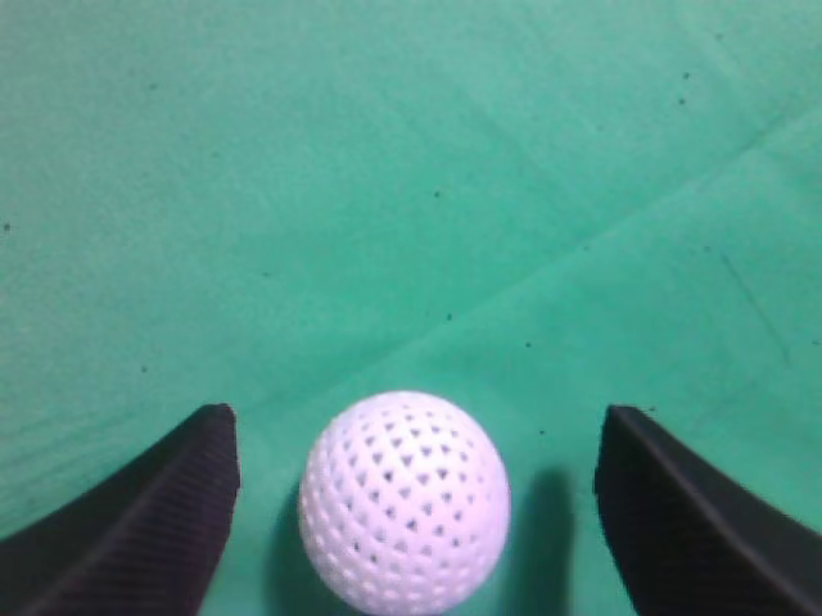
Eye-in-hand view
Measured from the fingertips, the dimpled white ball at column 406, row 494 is 1.6 cm away.
